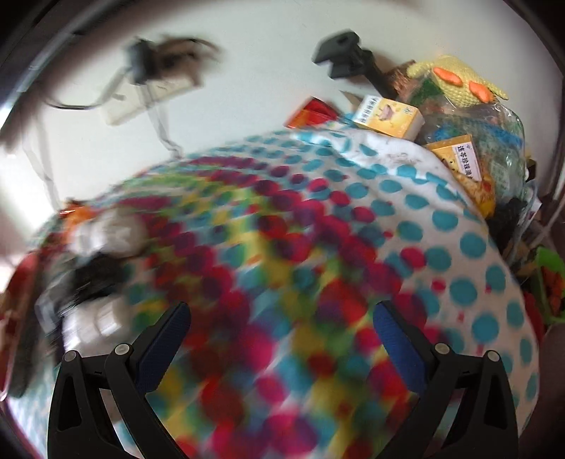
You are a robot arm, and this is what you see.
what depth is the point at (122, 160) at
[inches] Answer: Roughly 12.8 inches.
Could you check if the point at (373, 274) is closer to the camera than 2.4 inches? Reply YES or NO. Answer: NO.
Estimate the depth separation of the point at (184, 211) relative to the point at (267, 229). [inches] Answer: Roughly 1.9 inches.
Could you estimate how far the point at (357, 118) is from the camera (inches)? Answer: Roughly 10.3 inches.
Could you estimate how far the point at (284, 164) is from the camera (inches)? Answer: Roughly 10.6 inches.
